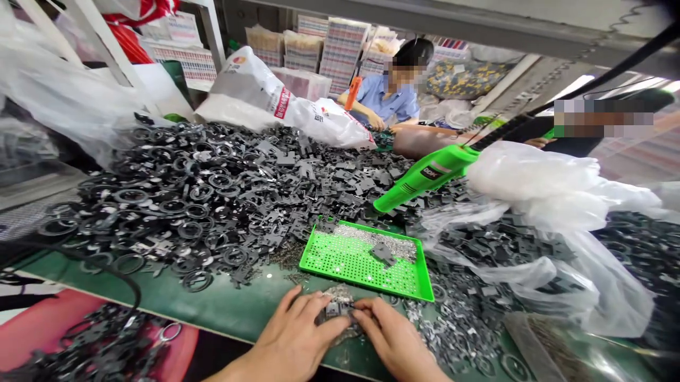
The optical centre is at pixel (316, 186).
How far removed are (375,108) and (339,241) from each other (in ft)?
3.79

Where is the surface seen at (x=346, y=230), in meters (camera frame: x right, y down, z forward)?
(0.070, 0.138, 0.396)

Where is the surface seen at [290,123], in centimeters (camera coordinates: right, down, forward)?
(-8.2, -26.3, 53.0)

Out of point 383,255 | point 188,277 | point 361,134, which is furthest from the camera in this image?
point 361,134

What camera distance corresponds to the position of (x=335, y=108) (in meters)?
0.76

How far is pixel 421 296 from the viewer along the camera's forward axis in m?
0.32

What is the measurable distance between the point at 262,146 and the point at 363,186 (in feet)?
0.95

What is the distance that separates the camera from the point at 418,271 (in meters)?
0.35

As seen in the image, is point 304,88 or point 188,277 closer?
point 188,277

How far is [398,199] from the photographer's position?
0.24m

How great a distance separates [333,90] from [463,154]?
4810 mm

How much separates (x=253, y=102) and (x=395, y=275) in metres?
0.68

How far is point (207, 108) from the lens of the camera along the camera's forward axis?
47.2 centimetres

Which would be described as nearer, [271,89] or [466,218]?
[466,218]

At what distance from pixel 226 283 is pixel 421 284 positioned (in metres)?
0.36

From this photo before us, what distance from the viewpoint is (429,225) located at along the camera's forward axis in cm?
38.2

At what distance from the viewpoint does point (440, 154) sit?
17.5 cm

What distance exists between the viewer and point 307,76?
171.8 cm

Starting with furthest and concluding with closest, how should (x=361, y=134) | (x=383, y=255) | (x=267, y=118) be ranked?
(x=361, y=134), (x=267, y=118), (x=383, y=255)

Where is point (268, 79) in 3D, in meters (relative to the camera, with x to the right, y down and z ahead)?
(-0.156, -0.462, 0.543)

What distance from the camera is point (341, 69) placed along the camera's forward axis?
3384mm

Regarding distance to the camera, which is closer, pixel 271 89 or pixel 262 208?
pixel 262 208

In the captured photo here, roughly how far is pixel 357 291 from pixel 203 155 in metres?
0.45
